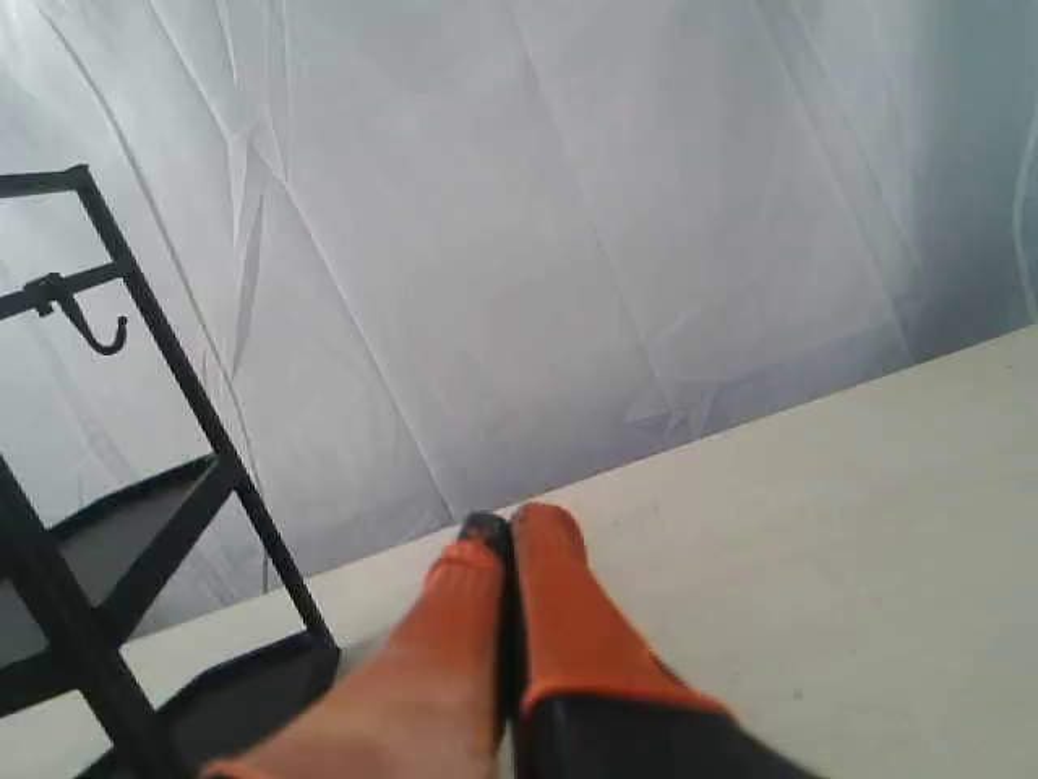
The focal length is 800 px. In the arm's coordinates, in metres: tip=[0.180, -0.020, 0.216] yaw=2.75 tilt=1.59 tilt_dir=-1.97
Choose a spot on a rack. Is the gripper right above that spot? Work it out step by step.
Rack: at (98, 568)
Where the gripper would land: below the image
Error right in the image ≈ -0.260 m
Error up in the image ≈ 0.254 m
Image right, in the arm's axes = (cos(yaw), sin(yaw)) = (cos(2.75), sin(2.75)) = (-0.924, 0.382)
Image up, in the arm's axes = (-sin(yaw), cos(yaw)) = (-0.382, -0.924)
Move = error right × image right + error up × image up = -0.260 × (-0.924, 0.382) + 0.254 × (-0.382, -0.924) = (0.143, -0.334) m
Goal = tip + move = (0.180, -0.020) + (0.143, -0.334) = (0.323, -0.354) m
Length of the move = √(0.143² + (-0.334)²) = 0.363 m
Lined up (within 0.02 m)? 0.363 ≥ 0.02, so no
